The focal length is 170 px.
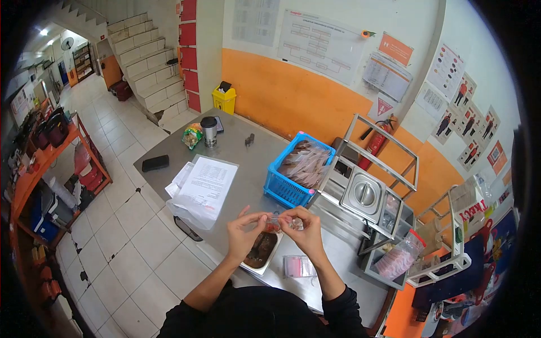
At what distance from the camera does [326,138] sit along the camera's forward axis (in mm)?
1713

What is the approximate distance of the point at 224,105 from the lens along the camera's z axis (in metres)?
2.18

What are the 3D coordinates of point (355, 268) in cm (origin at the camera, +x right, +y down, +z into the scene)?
(41.6, 44.2, 58.0)

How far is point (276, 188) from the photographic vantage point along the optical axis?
80.8 cm

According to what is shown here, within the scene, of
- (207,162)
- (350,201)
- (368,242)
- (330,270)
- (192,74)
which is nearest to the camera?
(330,270)

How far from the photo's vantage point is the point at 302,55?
4.699ft

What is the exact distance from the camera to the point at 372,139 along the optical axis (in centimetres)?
138.8

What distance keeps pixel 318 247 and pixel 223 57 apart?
2.49 m

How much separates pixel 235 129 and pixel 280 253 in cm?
74.5

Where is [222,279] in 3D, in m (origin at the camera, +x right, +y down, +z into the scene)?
(-0.083, 0.243, 0.314)

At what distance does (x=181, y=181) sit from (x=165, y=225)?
0.88 m

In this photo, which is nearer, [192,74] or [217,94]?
[192,74]

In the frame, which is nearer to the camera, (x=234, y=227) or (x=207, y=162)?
(x=234, y=227)

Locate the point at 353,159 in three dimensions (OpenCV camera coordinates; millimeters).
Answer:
(845, -83, 1415)

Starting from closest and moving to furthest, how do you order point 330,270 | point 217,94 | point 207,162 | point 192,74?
1. point 330,270
2. point 207,162
3. point 192,74
4. point 217,94

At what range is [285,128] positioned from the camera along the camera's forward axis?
211.6 centimetres

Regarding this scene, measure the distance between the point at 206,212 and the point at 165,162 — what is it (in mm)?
382

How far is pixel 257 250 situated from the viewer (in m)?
0.57

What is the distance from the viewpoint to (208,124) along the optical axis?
32.58 inches

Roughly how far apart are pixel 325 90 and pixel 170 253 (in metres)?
2.08

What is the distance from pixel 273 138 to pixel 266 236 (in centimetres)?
59.0

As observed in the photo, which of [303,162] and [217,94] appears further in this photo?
[217,94]

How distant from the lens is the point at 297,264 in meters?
0.57
